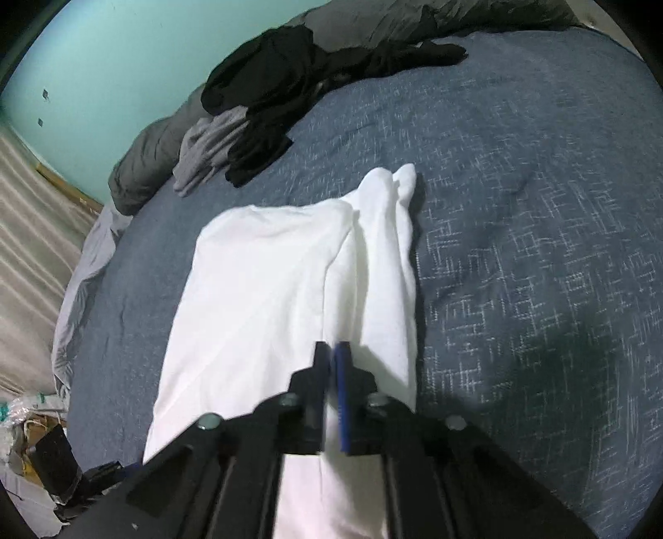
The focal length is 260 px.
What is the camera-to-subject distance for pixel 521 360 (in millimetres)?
96

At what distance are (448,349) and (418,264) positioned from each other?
56mm

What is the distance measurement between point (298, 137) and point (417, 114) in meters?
0.190

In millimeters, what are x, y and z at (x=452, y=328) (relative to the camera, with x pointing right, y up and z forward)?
(63, -23, 123)

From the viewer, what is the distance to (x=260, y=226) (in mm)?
208

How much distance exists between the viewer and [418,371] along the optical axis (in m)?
0.123

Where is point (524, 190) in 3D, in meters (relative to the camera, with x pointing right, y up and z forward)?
(0.132, 0.065, 0.131)

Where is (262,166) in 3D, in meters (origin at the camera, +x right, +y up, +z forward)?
(-0.105, 0.175, 0.341)

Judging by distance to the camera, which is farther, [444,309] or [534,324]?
[444,309]

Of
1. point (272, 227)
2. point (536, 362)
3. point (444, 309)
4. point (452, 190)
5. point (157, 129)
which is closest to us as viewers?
point (536, 362)

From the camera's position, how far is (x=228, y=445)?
0.063m

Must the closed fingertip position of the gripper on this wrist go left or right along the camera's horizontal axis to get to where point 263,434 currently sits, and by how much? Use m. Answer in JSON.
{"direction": "left", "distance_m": 0.022}

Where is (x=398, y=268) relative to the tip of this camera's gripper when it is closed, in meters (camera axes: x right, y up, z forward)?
(0.035, 0.045, 0.008)

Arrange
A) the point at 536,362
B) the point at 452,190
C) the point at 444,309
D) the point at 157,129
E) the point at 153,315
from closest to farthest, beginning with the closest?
the point at 536,362 → the point at 444,309 → the point at 452,190 → the point at 153,315 → the point at 157,129

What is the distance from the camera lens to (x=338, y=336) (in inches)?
5.08

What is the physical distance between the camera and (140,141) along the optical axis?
676 millimetres

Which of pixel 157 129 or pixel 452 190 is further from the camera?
pixel 157 129

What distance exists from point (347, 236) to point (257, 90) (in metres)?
0.478

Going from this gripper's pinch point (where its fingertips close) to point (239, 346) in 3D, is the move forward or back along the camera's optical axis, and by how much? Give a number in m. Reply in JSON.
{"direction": "forward", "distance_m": 0.040}

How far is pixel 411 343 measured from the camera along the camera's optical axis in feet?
0.402

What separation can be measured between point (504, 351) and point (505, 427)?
3.8 centimetres

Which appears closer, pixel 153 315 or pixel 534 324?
pixel 534 324

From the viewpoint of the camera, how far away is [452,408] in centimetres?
10.4

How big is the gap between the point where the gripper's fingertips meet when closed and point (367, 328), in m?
0.022

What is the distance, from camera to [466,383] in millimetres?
107

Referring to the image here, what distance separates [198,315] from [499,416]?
0.239 metres

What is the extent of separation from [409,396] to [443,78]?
15.55 inches
